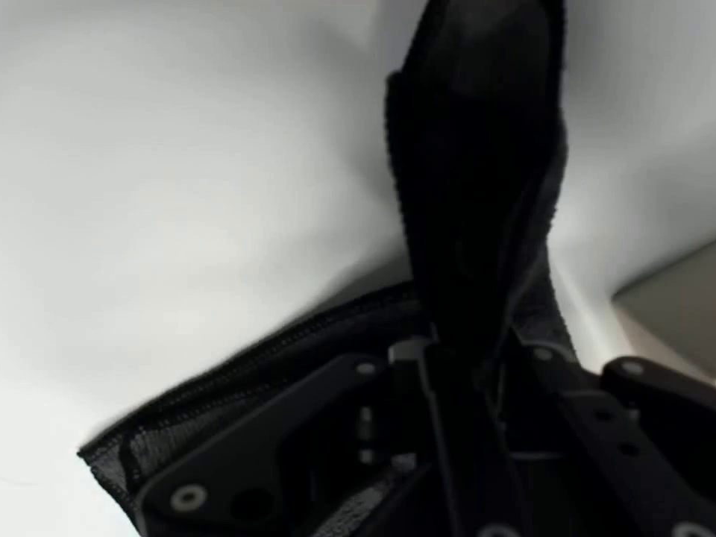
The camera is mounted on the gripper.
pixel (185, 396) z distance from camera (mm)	214
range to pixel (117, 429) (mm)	216
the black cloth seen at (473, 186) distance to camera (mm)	165
